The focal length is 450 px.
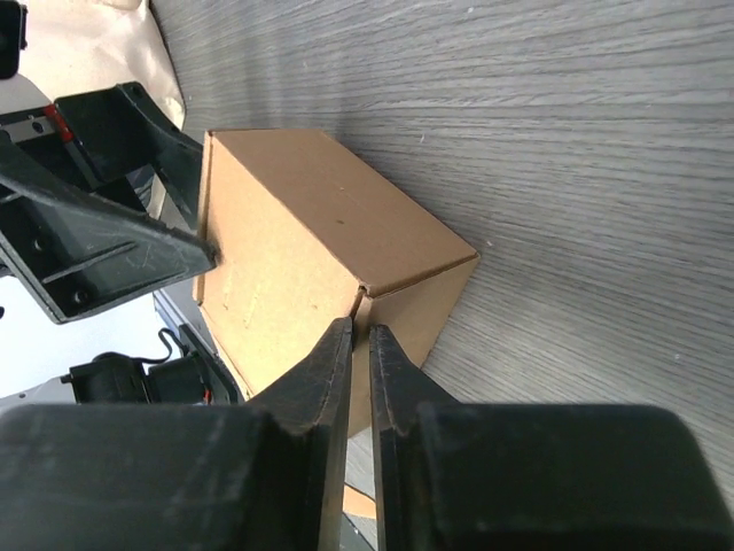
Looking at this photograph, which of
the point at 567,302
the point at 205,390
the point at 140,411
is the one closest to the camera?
the point at 140,411

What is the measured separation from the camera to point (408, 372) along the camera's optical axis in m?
0.097

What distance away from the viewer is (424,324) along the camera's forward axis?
18.1cm

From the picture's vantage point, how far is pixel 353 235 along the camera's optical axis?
6.29 inches

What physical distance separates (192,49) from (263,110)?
0.491 feet

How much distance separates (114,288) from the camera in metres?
0.221

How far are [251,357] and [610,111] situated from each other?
0.180 metres

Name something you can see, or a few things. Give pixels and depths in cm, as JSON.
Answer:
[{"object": "box", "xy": [298, 241], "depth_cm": 16.0}]

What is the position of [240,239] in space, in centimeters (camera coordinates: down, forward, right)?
(-1.6, 19.5, -5.6)

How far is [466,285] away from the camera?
184 mm

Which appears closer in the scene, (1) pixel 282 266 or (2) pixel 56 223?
(1) pixel 282 266

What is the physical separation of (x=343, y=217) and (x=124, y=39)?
1.295ft

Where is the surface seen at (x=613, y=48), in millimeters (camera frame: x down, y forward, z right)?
(-62, 121, 67)

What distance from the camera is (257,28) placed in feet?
0.932

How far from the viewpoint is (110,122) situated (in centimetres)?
26.9

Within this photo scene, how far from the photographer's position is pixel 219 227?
209 mm

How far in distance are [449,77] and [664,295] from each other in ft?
0.347

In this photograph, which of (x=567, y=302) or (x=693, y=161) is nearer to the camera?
(x=693, y=161)
